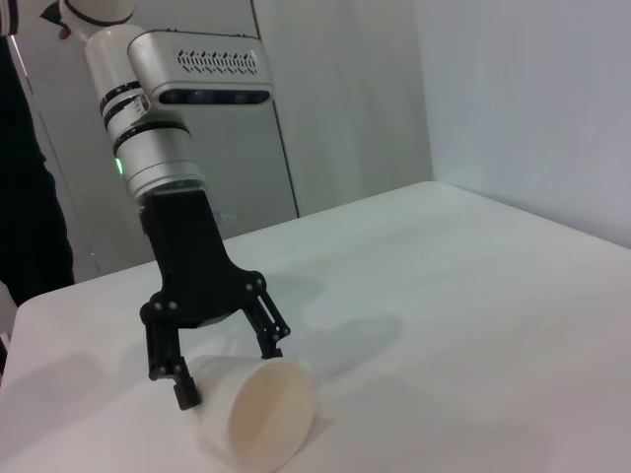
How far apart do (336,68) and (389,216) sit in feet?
2.478

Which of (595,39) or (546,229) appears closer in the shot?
(595,39)

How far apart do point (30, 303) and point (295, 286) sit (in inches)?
13.02

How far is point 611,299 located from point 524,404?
0.540 ft

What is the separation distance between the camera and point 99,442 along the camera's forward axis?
1.480 feet

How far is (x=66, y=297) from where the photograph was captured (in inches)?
28.27

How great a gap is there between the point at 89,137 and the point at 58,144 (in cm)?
8.8

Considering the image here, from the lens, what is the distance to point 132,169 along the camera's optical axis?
40.6 cm

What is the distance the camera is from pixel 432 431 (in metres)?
0.402

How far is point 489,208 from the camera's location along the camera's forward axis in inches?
29.73

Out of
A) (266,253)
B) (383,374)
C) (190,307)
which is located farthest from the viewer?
(266,253)

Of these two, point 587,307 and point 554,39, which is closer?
point 587,307

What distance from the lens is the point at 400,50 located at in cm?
117.9

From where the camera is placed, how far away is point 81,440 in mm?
457

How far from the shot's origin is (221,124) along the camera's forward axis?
1.883 metres

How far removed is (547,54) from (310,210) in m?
1.311

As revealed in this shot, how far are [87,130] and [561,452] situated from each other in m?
1.715

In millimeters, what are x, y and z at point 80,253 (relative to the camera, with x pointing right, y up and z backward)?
(-761, -49, -1894)

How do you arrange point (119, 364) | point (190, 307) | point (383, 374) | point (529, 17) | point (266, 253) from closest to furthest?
1. point (190, 307)
2. point (383, 374)
3. point (119, 364)
4. point (529, 17)
5. point (266, 253)

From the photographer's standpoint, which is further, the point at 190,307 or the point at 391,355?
the point at 391,355

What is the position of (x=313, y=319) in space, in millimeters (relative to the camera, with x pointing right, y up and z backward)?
(-9, -78, -570)

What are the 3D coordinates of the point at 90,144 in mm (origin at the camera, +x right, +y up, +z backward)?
(-695, 282, -1804)

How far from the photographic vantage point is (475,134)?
774mm
